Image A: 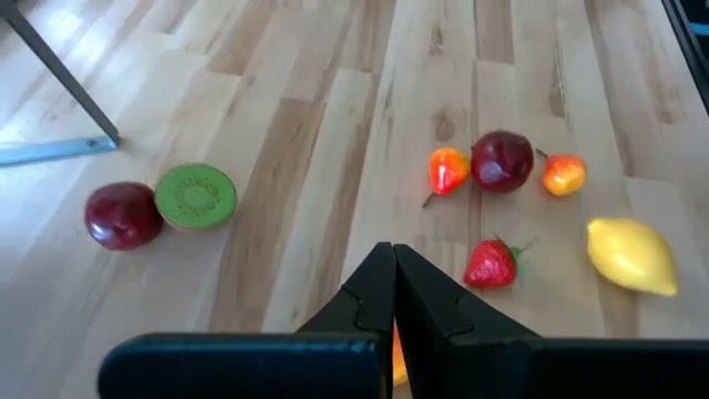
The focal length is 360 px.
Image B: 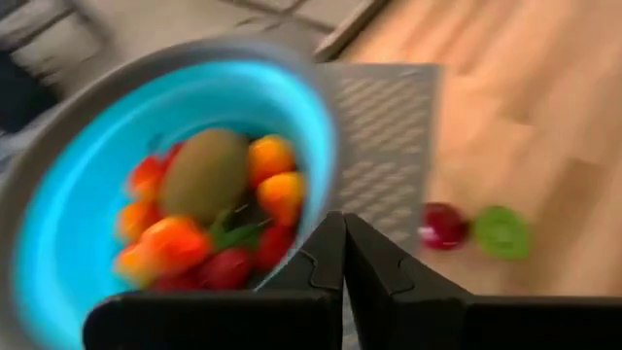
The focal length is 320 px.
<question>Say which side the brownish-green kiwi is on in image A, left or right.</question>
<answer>left</answer>
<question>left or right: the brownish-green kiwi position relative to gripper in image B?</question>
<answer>left</answer>
